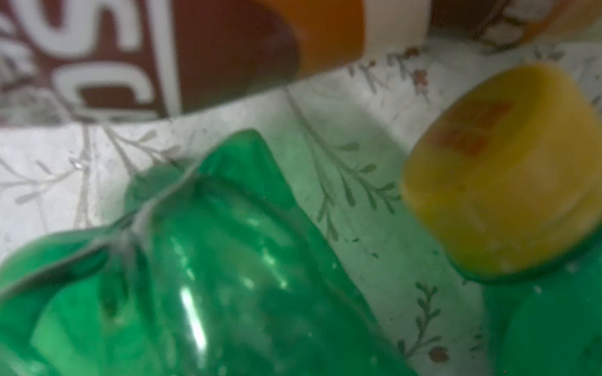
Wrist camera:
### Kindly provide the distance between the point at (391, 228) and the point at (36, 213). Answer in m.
0.085

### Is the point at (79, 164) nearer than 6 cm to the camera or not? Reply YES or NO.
NO.

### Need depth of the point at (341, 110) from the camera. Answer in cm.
8.9

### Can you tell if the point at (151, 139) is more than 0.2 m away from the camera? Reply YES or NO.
NO.

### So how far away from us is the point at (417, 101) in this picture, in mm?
91

